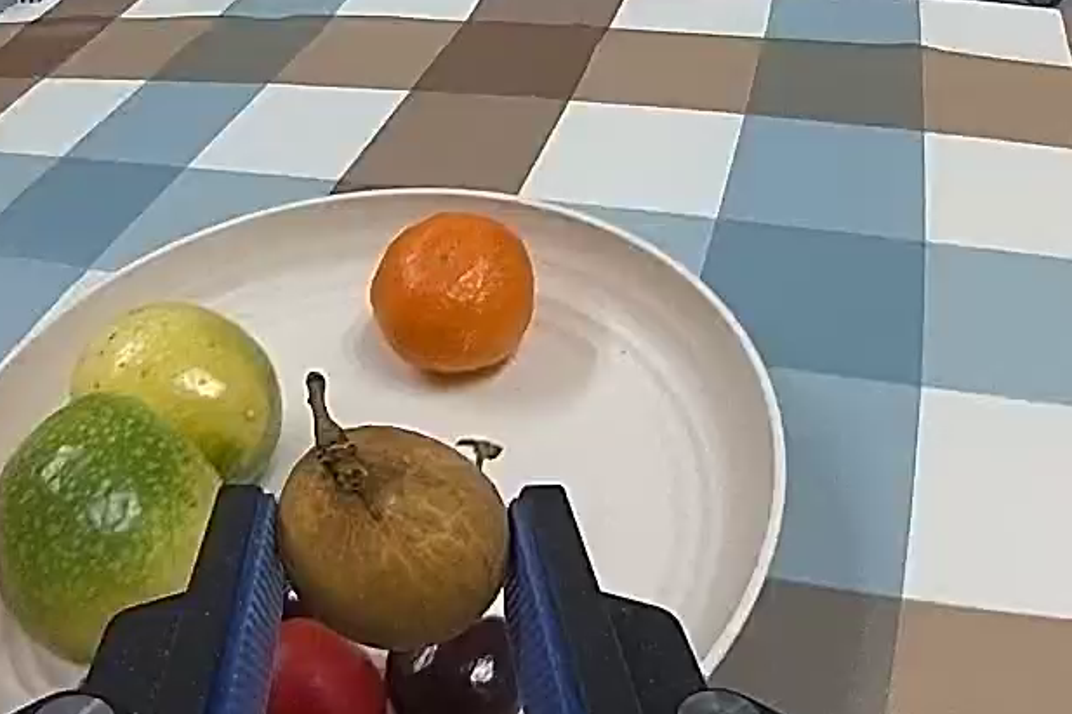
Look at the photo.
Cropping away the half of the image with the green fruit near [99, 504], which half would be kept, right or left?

right

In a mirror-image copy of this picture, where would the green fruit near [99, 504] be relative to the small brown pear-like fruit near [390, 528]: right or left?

right

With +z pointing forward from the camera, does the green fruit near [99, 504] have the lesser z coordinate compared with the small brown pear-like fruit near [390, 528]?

no

